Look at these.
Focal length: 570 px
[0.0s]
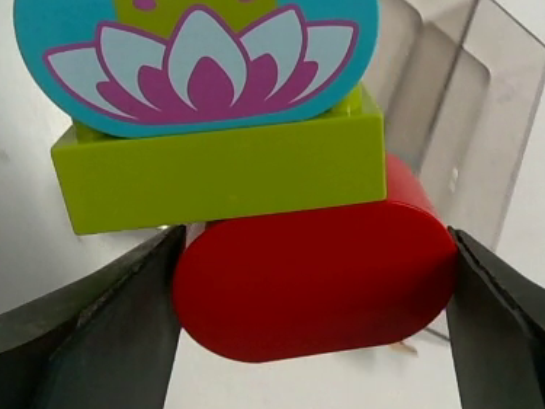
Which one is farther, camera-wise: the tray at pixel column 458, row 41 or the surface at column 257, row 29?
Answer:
the tray at pixel column 458, row 41
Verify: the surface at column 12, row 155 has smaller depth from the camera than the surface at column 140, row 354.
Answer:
no
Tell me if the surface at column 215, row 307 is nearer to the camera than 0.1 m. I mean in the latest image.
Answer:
no
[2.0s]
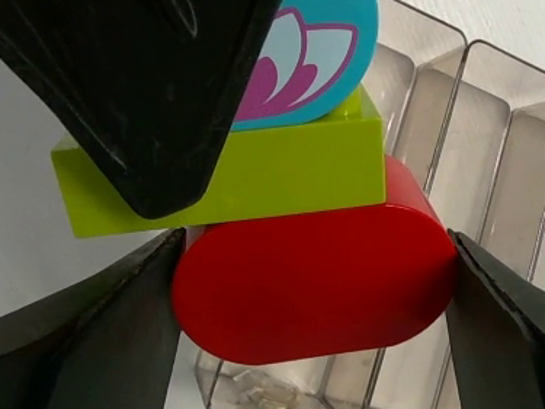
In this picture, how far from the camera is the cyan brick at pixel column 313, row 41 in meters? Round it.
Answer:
0.10 m
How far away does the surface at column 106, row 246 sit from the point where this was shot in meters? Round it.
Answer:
0.32 m
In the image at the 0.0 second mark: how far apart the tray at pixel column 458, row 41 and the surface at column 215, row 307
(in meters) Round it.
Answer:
0.29 m
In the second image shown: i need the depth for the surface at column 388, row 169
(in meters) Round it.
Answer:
0.14 m
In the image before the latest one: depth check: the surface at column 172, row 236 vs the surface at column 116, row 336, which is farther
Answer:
the surface at column 172, row 236
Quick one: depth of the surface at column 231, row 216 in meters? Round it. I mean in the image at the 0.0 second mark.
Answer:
0.11 m
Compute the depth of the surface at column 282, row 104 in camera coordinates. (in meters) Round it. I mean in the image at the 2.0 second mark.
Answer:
0.11 m
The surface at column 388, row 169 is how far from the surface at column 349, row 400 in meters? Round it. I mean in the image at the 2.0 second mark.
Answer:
0.25 m
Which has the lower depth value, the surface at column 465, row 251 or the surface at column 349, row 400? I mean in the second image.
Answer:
the surface at column 465, row 251
